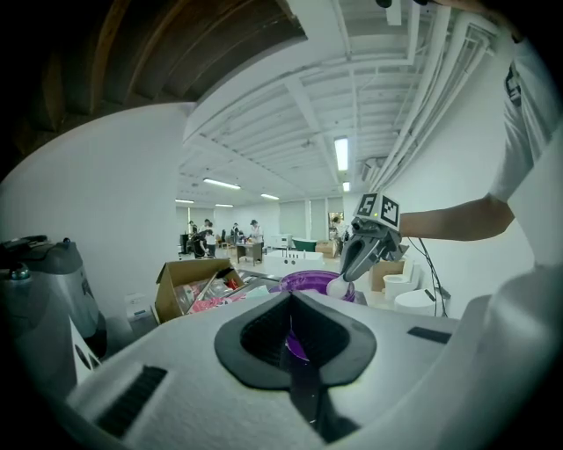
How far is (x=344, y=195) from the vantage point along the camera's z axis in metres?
4.555

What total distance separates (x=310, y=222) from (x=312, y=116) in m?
3.979

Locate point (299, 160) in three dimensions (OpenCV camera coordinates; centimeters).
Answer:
(29.6, -147.3, 284.0)

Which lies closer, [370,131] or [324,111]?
[324,111]

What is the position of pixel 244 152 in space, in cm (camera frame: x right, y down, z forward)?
(-84.7, -145.5, 240.2)

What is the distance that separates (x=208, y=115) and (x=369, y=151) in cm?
279.7

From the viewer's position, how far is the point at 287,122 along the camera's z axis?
5.396 ft

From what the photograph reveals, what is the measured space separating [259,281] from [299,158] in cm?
277.9

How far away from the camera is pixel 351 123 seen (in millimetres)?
1567

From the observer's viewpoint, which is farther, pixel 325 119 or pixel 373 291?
pixel 373 291

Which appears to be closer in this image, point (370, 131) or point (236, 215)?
point (370, 131)

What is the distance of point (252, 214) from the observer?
17.076 ft

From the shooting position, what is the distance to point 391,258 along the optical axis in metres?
0.252

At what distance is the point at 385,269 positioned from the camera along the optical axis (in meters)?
2.147

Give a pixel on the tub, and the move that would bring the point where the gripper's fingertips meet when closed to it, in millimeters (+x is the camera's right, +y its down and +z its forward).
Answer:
(310, 279), offset (57, 99, 240)

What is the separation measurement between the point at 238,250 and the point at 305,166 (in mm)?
3522

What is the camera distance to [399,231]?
22.2cm

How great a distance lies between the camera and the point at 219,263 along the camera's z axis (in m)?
1.007
